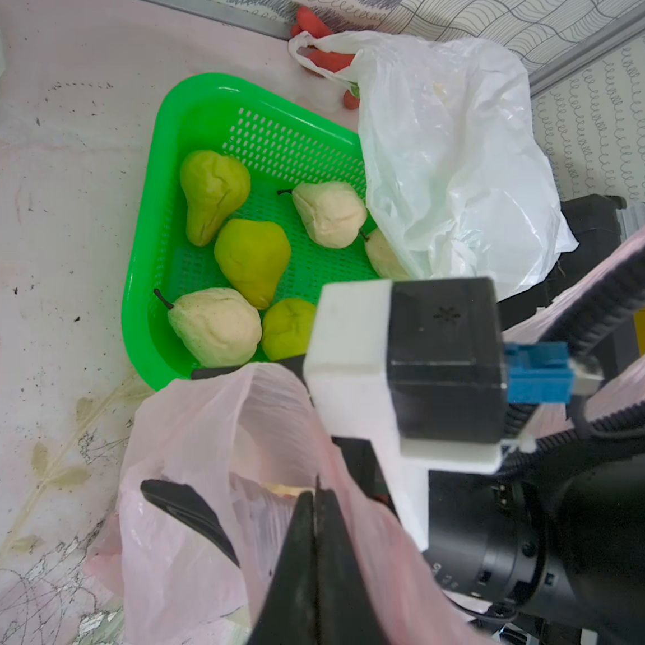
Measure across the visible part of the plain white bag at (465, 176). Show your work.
Physical size: about 30.4 cm
Edge pixels: (394, 35), (523, 290)
Size in pixels = sqrt((523 - 394)^2 + (290 - 35)^2) = 286 px
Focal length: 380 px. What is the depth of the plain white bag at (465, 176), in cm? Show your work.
Distance from the camera = focal length * physical size / size in pixels = 380 * 30.4 / 286 = 40.4 cm
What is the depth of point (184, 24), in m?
0.419
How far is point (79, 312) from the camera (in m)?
0.333
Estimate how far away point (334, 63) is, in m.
0.481
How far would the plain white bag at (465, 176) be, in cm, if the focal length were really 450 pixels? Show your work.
Distance from the camera = focal length * physical size / size in pixels = 450 * 30.4 / 286 = 47.8 cm
